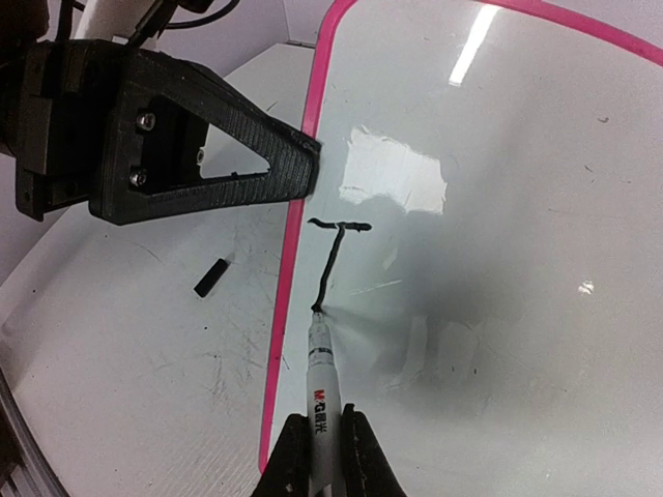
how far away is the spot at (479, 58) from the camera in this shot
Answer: 90mm
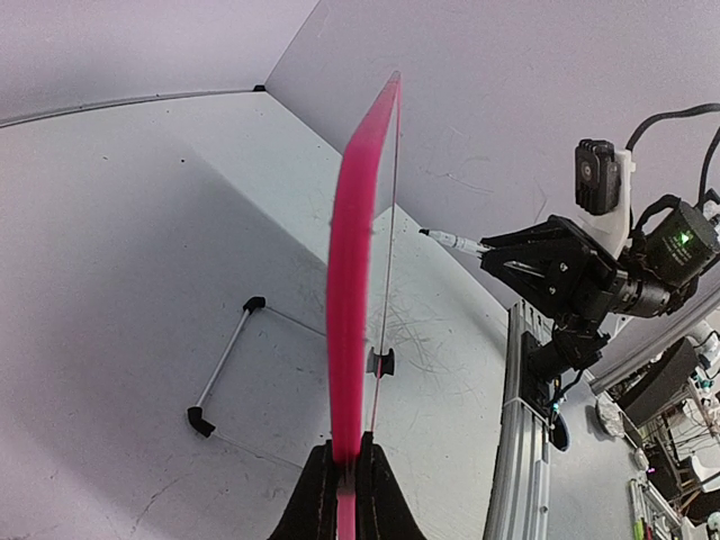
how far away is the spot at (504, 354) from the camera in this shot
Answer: 633mm
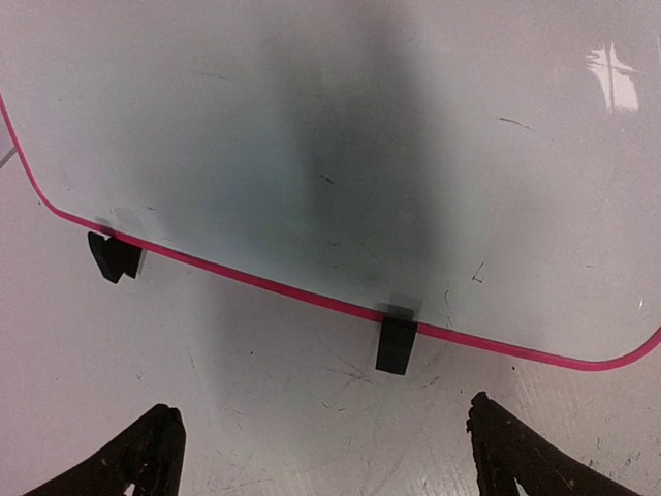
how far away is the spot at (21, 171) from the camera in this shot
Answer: 264mm
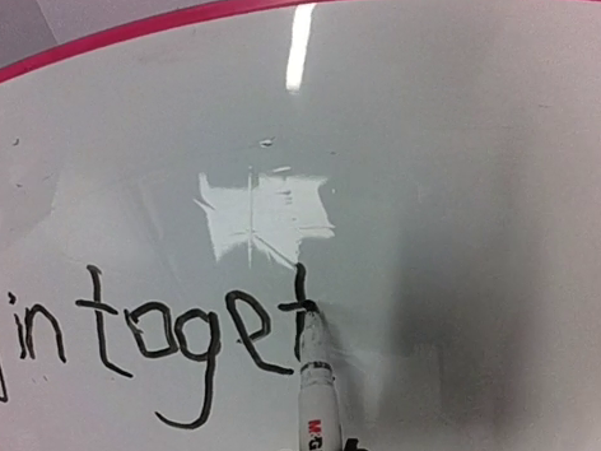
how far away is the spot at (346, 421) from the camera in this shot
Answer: 147mm
